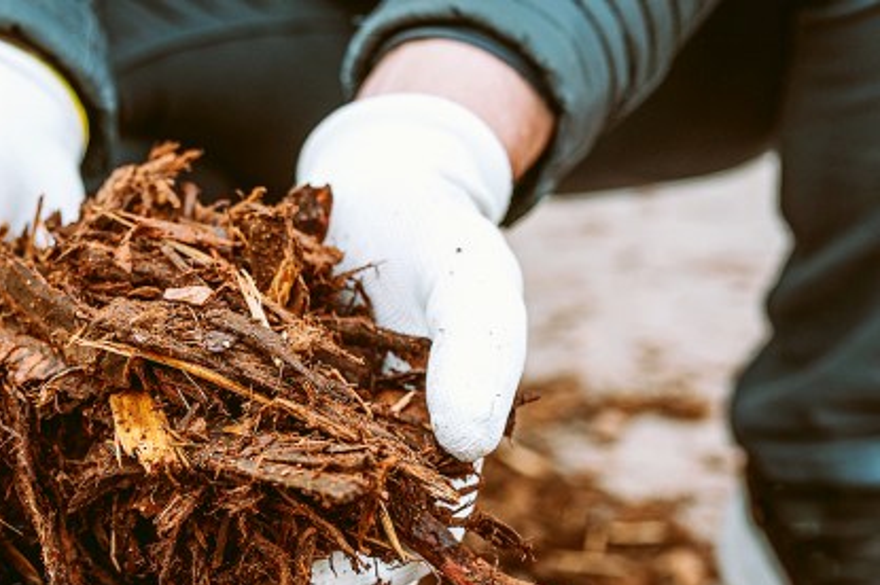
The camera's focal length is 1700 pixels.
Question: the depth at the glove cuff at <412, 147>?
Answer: Approx. 0.664 meters

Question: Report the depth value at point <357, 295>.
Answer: Approx. 0.633 meters

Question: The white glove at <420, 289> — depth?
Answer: Approx. 0.615 meters

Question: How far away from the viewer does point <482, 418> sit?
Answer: Approx. 0.555 meters

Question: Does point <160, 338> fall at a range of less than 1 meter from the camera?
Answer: Yes

